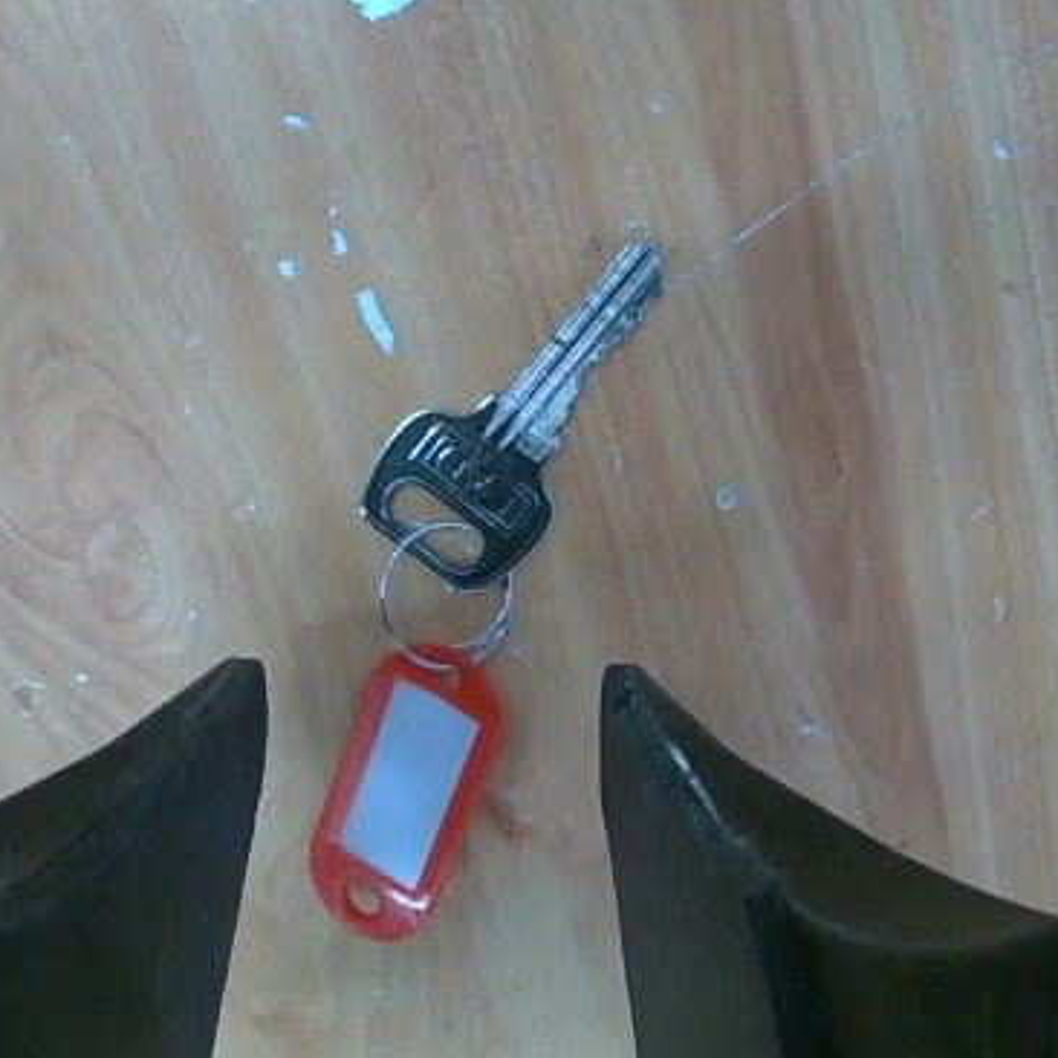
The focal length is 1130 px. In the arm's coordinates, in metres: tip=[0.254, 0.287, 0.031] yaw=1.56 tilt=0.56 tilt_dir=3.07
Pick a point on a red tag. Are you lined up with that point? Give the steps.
Red tag: pixel (409, 790)
Spot straight below the gripper: (428, 653)
Error right in the image ≈ -0.004 m
Error up in the image ≈ -0.020 m
Image right, in the arm's axes = (cos(yaw), sin(yaw)) = (cos(1.56), sin(1.56)) = (0.011, 1.000)
Image up, in the arm's axes = (-sin(yaw), cos(yaw)) = (-1.000, 0.011)
Move = error right · image right + error up · image up = -0.004 · (0.011, 1.000) + (-0.020) · (-1.000, 0.011) = (0.020, -0.004) m
New position = tip + move = (0.254, 0.287) + (0.020, -0.004) = (0.274, 0.283) m
Length of the move = √(0.020² + (-0.004)²) = 0.02040 m
Lined up (within 0.02 m)? 0.02040 ≥ 0.02, so no
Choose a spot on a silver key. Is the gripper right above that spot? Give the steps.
Silver key: pixel (501, 452)
Spot straight below the gripper: (428, 653)
Error right in the image ≈ 0.010 m
Error up in the image ≈ 0.029 m
Image right, in the arm's axes = (cos(yaw), sin(yaw)) = (cos(1.56), sin(1.56)) = (0.011, 1.000)
Image up, in the arm's axes = (-sin(yaw), cos(yaw)) = (-1.000, 0.011)
Move = error right · image right + error up · image up = 0.010 · (0.011, 1.000) + 0.029 · (-1.000, 0.011) = (-0.029, 0.010) m
New position = tip + move = (0.254, 0.287) + (-0.029, 0.010) = (0.225, 0.297) m
Length of the move = √((-0.029)² + 0.010²) = 0.031 m
Lined up (within 0.02 m)? 0.031 ≥ 0.02, so no
